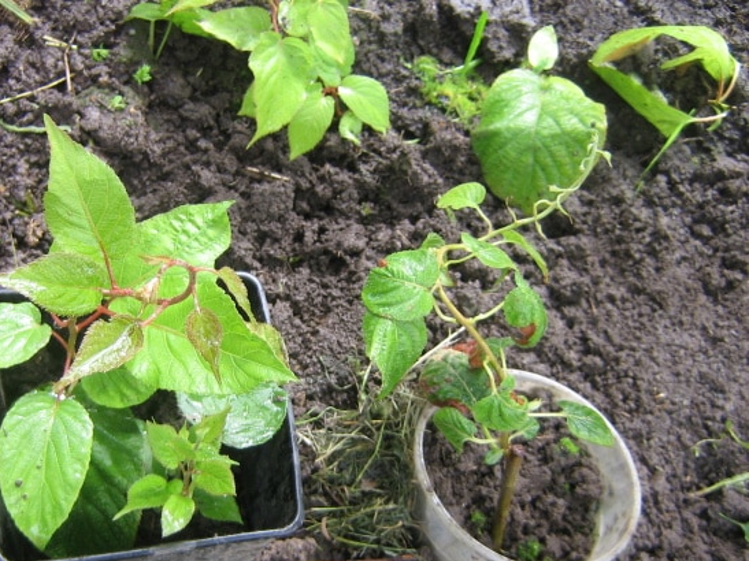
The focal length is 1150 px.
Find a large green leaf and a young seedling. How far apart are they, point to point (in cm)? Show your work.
Large green leaf: pixel (188, 361), depth ≈ 34.1 cm
Young seedling: pixel (122, 359), depth ≈ 32.1 cm
Gap across the image ≈ 1.6 cm
Depth gap = 34.1 - 32.1 = 2.0 cm
Total distance = √(gap across the image² + depth gap²) = √(1.6² + 2.0²) = 2.6 cm
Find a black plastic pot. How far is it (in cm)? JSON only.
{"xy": [169, 557], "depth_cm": 36.4}
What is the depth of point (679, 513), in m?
0.44
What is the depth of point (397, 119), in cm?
48.3
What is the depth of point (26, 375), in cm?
38.4
